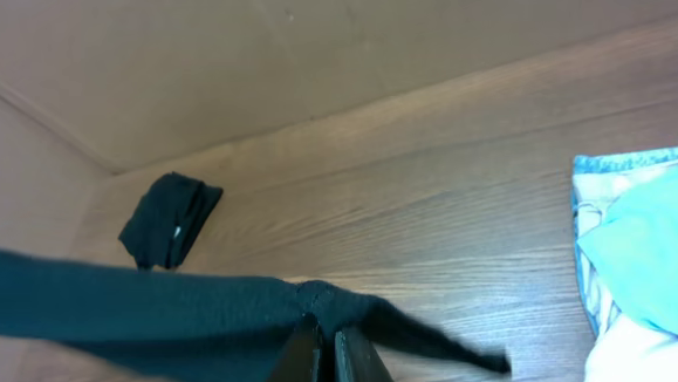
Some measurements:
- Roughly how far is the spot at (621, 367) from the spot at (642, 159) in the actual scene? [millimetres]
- ~289 millimetres.
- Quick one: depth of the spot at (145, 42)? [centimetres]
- ~71.9 centimetres.
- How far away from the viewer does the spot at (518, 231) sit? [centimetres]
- ~56.6 centimetres.
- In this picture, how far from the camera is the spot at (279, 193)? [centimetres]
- ~79.9 centimetres.
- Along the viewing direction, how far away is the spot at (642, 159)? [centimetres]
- ~53.7 centimetres.
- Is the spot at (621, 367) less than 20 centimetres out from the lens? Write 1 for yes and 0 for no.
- 0
